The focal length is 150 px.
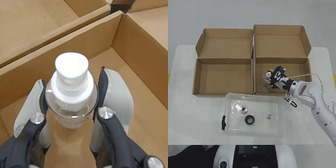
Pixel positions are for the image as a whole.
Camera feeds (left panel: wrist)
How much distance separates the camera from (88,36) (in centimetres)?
18.5

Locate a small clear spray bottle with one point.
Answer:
[71, 84]

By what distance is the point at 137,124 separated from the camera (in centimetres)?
20.3

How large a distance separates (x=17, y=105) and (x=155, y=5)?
24.8 centimetres

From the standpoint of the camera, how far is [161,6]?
22.7 centimetres

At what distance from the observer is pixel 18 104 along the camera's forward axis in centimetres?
20.3

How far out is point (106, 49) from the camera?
0.241 m

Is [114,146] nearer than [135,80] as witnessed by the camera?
Yes

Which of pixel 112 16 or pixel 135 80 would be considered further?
pixel 135 80

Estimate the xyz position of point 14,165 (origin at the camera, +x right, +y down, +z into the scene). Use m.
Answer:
(-0.030, 0.036, 0.063)

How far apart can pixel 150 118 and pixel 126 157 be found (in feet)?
0.517

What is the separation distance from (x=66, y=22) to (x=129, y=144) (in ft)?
0.785

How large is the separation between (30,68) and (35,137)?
0.109m

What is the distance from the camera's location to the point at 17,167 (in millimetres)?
61

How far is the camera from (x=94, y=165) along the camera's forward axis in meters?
0.180

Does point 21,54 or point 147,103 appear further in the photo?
point 147,103

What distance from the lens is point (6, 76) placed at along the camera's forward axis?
0.507ft

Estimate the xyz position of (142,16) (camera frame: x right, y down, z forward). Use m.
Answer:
(0.080, -0.093, 0.196)
